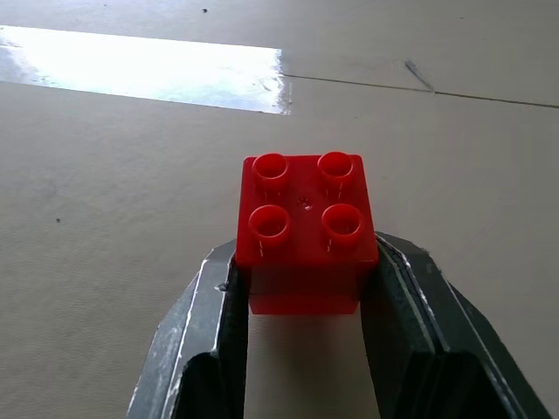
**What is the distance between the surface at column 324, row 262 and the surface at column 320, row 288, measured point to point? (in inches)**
Around 0.6 inches, point to point.

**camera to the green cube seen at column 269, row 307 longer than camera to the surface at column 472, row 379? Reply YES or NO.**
I don't see any green cube in this image.

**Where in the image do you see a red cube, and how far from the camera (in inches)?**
column 305, row 229, 3.1 inches

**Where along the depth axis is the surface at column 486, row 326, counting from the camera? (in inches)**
The surface at column 486, row 326 sits about 2.4 inches away.

